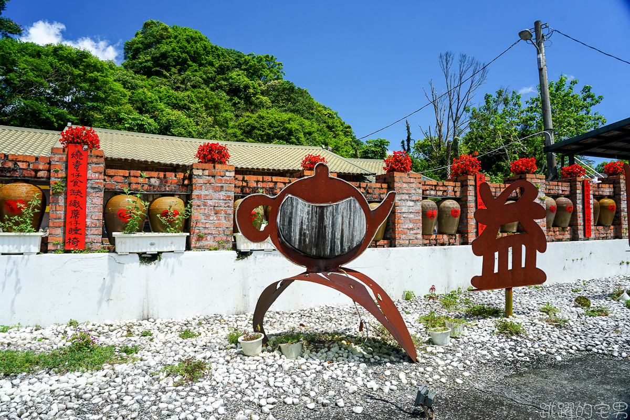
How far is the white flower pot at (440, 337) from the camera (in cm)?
370.1
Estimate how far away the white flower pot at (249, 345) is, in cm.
333.0
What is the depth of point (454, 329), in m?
3.953
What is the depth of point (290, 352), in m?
3.338
